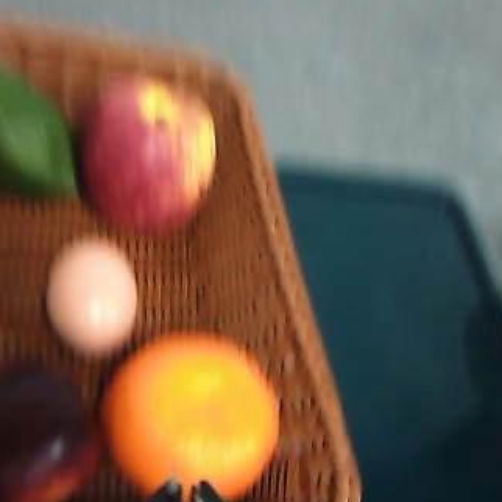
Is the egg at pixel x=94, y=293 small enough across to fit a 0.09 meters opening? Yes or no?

Yes

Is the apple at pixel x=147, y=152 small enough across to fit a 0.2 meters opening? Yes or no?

Yes

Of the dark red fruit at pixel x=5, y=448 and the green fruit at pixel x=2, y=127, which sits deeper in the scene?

The green fruit

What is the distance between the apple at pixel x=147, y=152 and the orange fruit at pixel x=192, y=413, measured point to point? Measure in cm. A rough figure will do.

14 centimeters

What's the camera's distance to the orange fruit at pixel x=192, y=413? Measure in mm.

287 millimeters

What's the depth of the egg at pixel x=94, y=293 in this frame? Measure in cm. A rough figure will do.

33 centimeters

